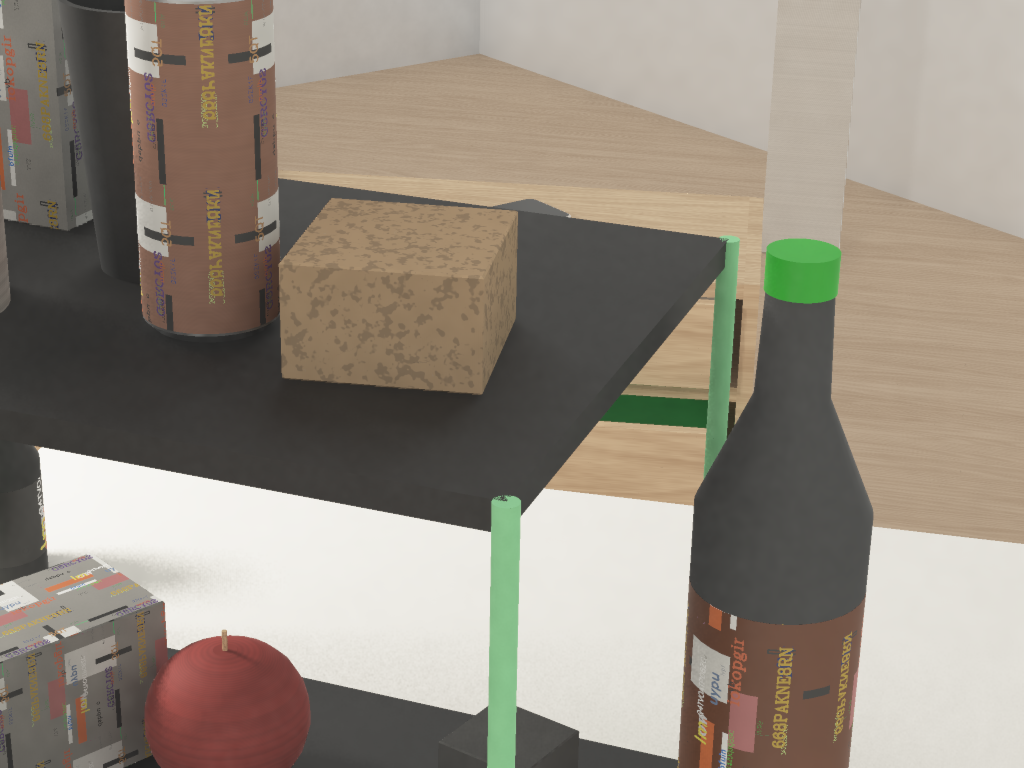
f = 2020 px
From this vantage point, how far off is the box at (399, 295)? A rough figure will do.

708 mm

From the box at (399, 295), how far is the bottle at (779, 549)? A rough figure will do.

213 mm

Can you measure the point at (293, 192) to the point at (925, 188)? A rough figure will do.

3024 mm

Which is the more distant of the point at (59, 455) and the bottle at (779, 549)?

the point at (59, 455)

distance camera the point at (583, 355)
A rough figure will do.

754 mm

